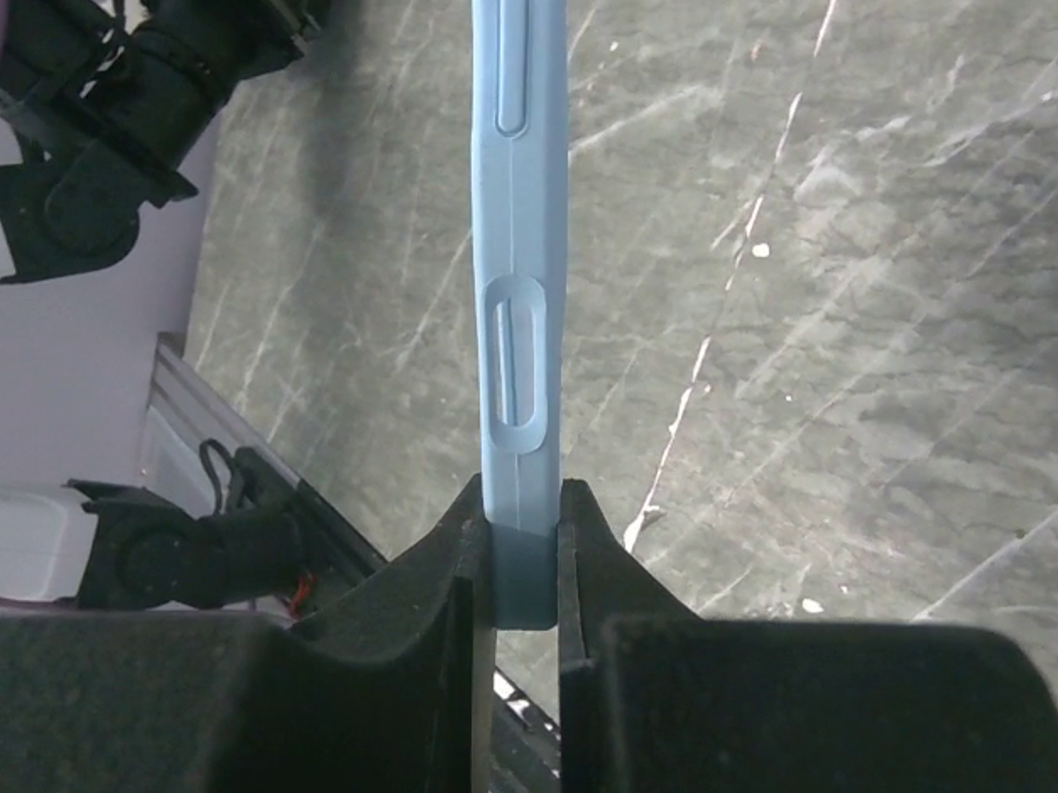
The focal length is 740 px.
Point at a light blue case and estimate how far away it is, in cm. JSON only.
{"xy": [534, 207], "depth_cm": 9.8}
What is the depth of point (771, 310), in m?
0.29
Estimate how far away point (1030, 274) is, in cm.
23.6
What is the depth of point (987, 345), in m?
0.24
